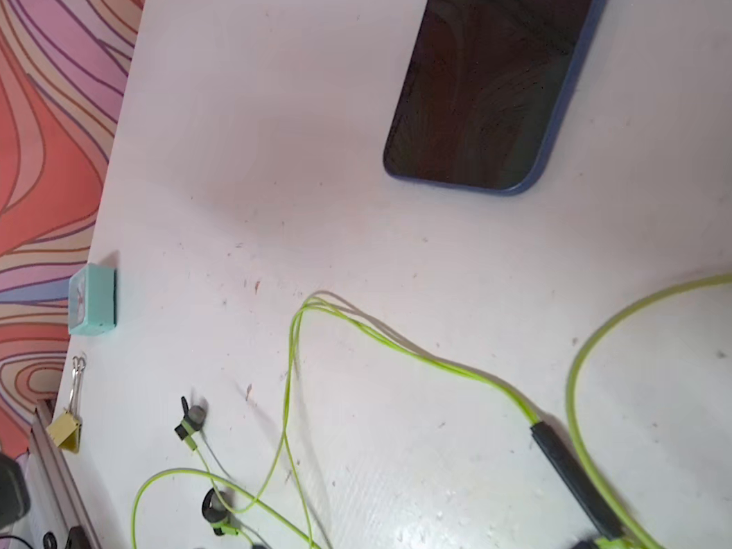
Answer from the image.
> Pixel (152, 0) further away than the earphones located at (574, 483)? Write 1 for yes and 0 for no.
1
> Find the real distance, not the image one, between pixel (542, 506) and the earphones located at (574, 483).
1.5 cm.
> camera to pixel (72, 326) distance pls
41.6 cm.
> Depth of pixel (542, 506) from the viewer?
18.9 cm.
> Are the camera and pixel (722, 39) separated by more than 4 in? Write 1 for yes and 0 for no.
1
